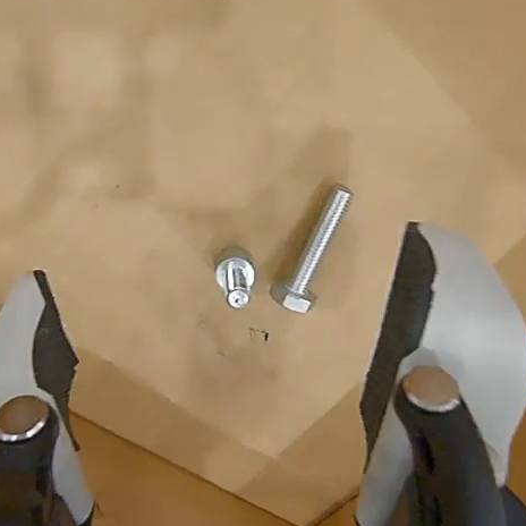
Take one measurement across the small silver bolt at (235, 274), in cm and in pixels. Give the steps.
Real size ~ 1.9 cm
Edges: (235, 248), (235, 308)
Apparent size = 308 - 248 = 60 px
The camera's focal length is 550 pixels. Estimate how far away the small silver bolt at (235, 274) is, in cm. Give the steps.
Distance from the camera = focal length * real size / apparent size = 550 * 1.9 / 60 = 17.4 cm
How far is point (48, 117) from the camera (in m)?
0.15
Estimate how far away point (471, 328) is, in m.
0.09
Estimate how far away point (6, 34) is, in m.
0.14
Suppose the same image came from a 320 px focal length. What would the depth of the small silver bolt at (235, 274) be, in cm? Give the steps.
Distance from the camera = focal length * real size / apparent size = 320 * 1.9 / 60 = 10.1 cm
